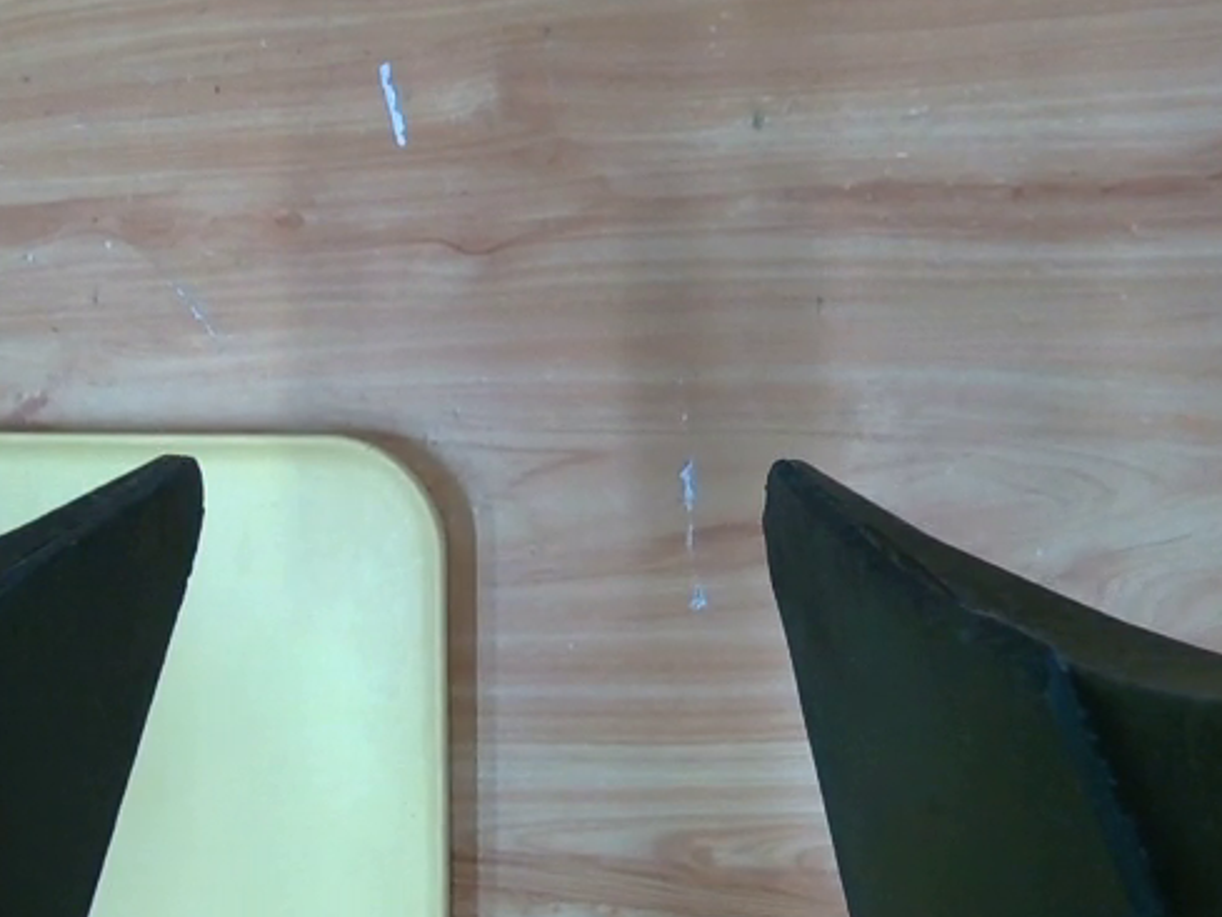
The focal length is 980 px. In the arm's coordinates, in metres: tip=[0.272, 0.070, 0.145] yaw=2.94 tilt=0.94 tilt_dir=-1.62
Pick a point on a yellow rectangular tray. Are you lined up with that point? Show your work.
Yellow rectangular tray: at (281, 838)
Where the gripper would land if lowered straight down: (590, 453)
Offset right in the image ≈ -0.094 m
Offset up in the image ≈ -0.117 m
Image right, in the arm's axes = (cos(yaw), sin(yaw)) = (cos(2.94), sin(2.94)) = (-0.980, 0.200)
Image up, in the arm's axes = (-sin(yaw), cos(yaw)) = (-0.200, -0.980)
Move = offset right × image right + offset up × image up = -0.094 × (-0.980, 0.200) + (-0.117) × (-0.200, -0.980) = (0.116, 0.096) m
New position = tip + move = (0.272, 0.070) + (0.116, 0.096) = (0.388, 0.166) m
Distance to move = √(0.116² + 0.096²) = 0.151 m
Lined up (within 0.02 m)? 0.151 ≥ 0.02, so no
